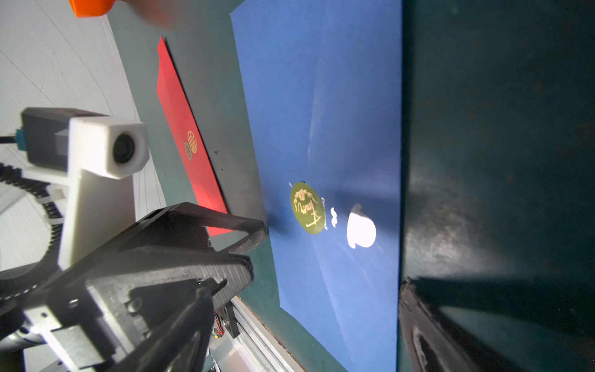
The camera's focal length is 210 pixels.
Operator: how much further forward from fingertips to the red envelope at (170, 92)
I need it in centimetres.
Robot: 22.1 centimetres.
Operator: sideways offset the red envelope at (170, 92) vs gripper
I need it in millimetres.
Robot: Left by 171 millimetres.
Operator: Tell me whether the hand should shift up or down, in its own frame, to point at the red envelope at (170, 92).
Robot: Up.
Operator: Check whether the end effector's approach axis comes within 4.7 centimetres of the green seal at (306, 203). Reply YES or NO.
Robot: YES.
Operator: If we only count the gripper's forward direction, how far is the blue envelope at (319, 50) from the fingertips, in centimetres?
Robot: 4.8 centimetres.
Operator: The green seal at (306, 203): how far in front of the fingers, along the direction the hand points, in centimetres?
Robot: 4.7 centimetres.
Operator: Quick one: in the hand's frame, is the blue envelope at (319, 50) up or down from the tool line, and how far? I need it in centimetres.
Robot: Up by 9.5 centimetres.
